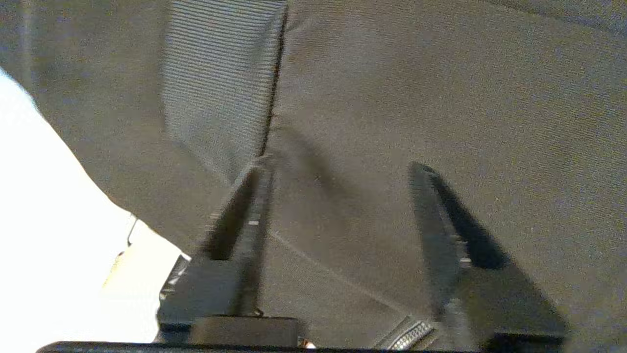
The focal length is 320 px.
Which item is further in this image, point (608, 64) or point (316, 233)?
point (316, 233)

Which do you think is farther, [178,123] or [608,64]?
[178,123]

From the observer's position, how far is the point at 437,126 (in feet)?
0.51

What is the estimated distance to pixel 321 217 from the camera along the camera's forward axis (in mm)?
191

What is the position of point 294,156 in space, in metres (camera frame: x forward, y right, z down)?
(0.176, -0.012, -0.012)

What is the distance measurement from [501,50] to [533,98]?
26 millimetres

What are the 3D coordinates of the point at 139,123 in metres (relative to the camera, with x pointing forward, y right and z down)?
(0.203, -0.114, -0.035)

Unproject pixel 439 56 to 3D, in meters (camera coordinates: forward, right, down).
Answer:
(0.140, 0.055, -0.054)

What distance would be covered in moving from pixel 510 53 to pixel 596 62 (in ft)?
0.10

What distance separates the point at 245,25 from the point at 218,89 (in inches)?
1.45

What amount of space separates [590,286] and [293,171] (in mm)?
170

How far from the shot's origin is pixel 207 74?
171 millimetres

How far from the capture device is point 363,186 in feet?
0.57

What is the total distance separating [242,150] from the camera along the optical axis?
0.605 ft

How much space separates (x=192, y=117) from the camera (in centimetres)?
18.7

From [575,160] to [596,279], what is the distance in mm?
69

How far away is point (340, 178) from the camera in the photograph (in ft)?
0.58

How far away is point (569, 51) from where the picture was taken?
0.13m

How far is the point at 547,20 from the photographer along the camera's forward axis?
0.12 meters

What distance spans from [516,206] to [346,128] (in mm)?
96
